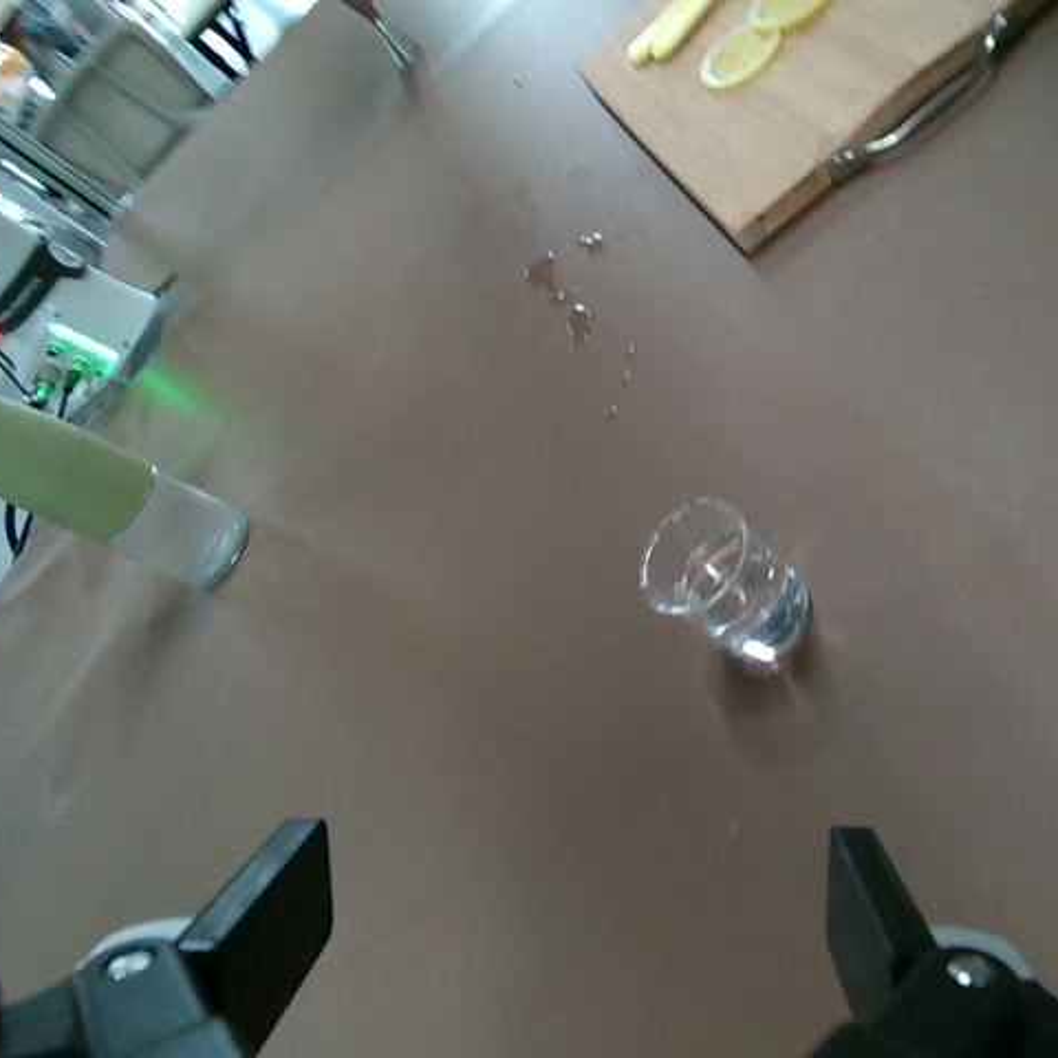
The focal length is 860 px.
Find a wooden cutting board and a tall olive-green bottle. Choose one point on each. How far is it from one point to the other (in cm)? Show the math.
Wooden cutting board: at (860, 91), depth ≈ 46.6 cm
Tall olive-green bottle: at (65, 474), depth ≈ 59.3 cm
Offset across the image ≈ 56.3 cm
Depth offset = 59.3 - 46.6 = 12.7 cm
Total distance = sqrt(offset across the image^2 + depth offset^2) = sqrt(56.3^2 + 12.7^2) = 57.7 cm
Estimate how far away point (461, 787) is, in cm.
42.3
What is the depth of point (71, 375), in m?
1.065
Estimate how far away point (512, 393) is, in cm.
55.9
